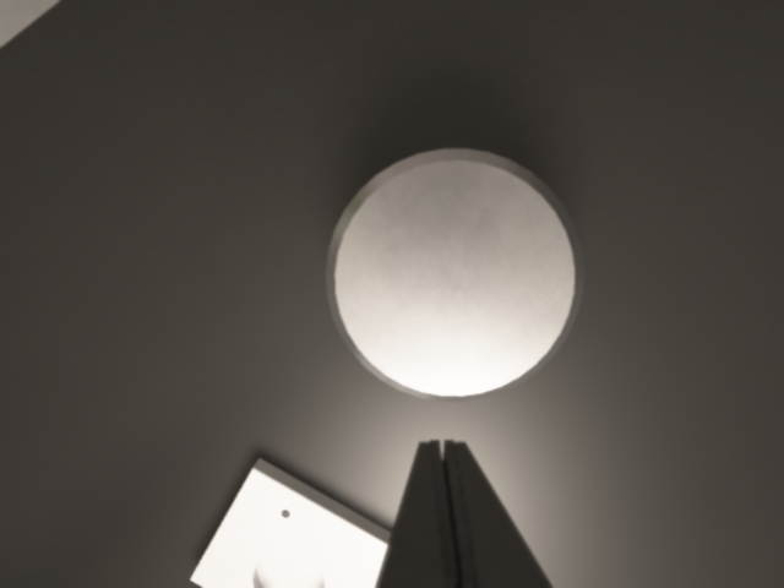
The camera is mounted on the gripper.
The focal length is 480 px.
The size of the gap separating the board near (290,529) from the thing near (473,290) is 7.2cm.
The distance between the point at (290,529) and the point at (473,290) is 13.6cm.
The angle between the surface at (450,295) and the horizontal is 0°.
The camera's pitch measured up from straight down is 12°.
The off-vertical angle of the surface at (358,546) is 90°.
